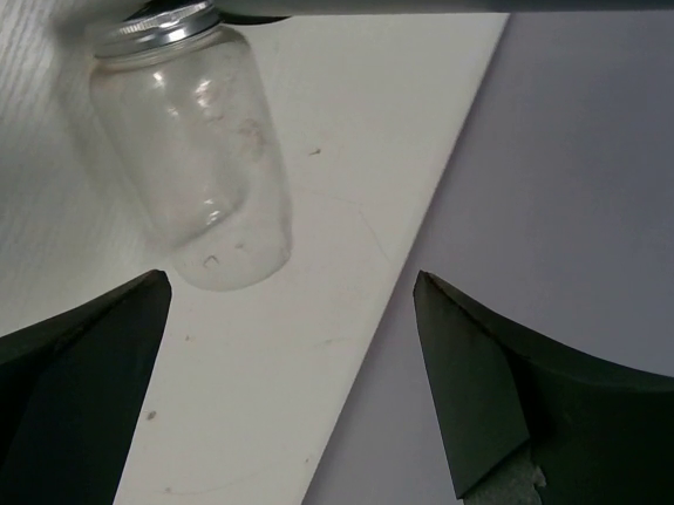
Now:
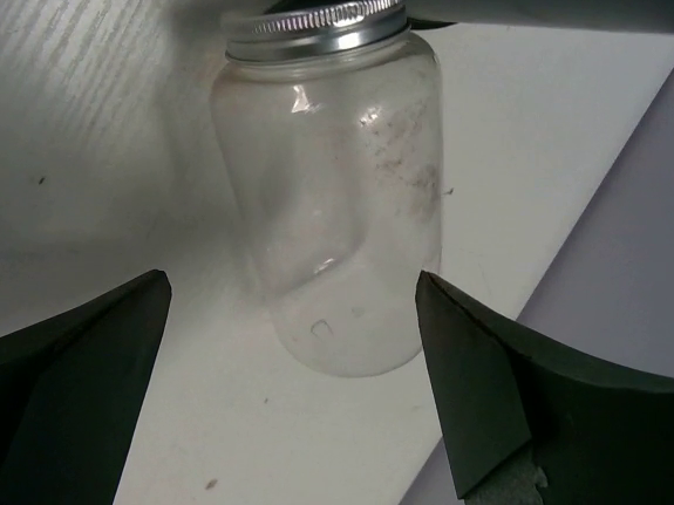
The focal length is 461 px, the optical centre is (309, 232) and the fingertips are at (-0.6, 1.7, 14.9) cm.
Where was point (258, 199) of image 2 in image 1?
[138, 161]
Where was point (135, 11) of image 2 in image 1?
[23, 29]
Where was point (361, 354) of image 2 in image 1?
[243, 272]
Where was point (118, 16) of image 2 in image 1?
[10, 34]
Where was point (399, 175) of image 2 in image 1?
[223, 126]
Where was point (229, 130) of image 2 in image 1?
[107, 110]
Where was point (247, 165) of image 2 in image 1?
[125, 135]
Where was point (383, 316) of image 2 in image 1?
[260, 243]
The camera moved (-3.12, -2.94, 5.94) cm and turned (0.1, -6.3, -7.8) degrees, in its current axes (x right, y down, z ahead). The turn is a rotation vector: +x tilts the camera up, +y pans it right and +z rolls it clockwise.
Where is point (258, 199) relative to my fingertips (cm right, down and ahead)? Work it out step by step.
Match in image 1: (138, 161)
Lens distortion: small
Without the rotation = (138, 161) rotated by (-0.1, 6.3, 7.8) degrees = (204, 146)
Parallax in x = 204 - 258 = -54 px
Pixels from centre = 204 - 309 = -105 px
Depth = (focal length * move right - pixels from centre * move ahead) / parallax = (461 * (-3.12) - (-105) * 5.94) / (-54) = (-1438.32 - (-623.7)) / (-54) = -814.62 / (-54) = 15.1 cm
Right of the camera = (x - centre x) * depth / focal length = (258 - 309) * 15.1 / 461 = -1.7 cm
Down from the camera = (y - centre y) * depth / focal length = (199 - 232) * 15.1 / 461 = -1.1 cm
From the fingertips = (right, down, depth) - fingertips = (-1.7, -1.1, 15.1) - (-0.6, 1.7, 14.9) = (-1.1, -2.8, 0.2) cm
Between the fingers? no
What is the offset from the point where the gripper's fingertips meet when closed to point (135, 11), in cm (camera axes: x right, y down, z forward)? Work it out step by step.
Match in image 1: (23, 29)
Lens distortion: small, but the shift is too small to rely on once the turn is undone
Estimated depth ≈ 13.8 cm
Right of the camera = (x - centre x) * depth / focal length = (135 - 309) * 13.8 / 461 = -5.2 cm
Down from the camera = (y - centre y) * depth / focal length = (11 - 232) * 13.8 / 461 = -6.6 cm
From the fingertips = (right, down, depth) - fingertips = (-5.2, -6.6, 13.8) - (-0.6, 1.7, 14.9) = (-4.6, -8.3, -1.1) cm
Between the fingers? no
